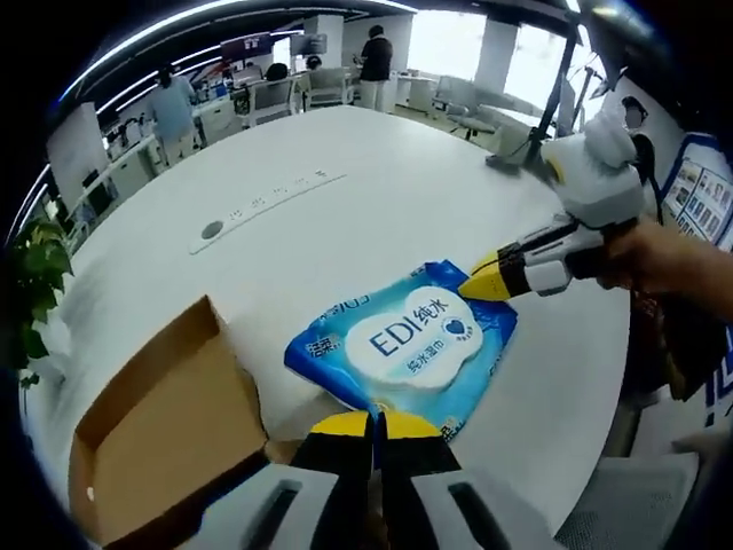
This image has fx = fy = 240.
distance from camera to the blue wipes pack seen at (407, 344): 15 centimetres
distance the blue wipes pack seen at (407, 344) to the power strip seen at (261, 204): 33 centimetres
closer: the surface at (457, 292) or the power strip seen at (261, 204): the surface at (457, 292)
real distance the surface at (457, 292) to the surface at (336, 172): 33 centimetres
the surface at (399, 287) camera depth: 19 centimetres
